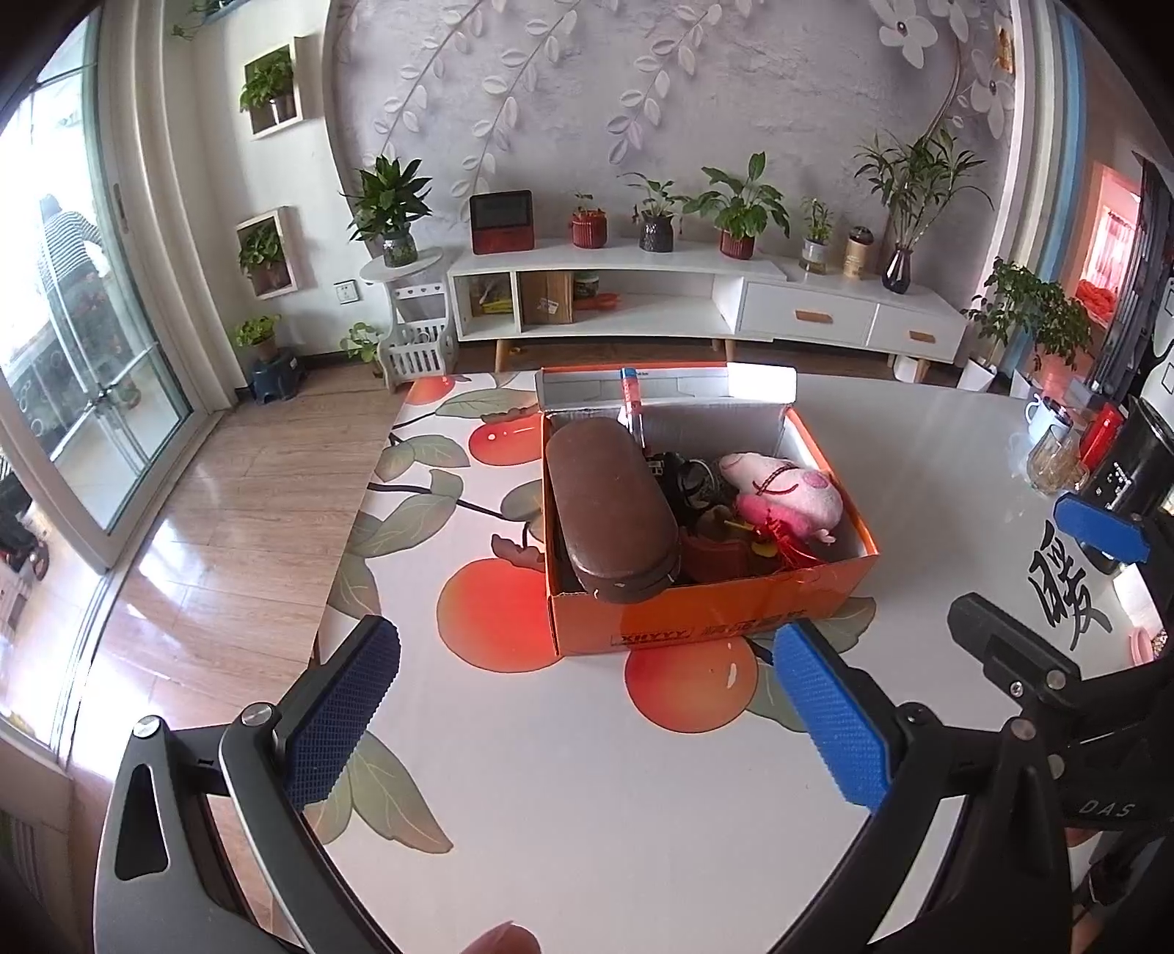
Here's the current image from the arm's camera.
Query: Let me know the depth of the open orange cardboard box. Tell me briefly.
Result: Estimated at 28.8 cm.
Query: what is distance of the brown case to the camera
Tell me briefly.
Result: About 25.4 cm from the camera.
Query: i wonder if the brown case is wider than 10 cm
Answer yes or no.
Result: no
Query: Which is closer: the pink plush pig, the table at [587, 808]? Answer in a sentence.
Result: The table is closer to the camera.
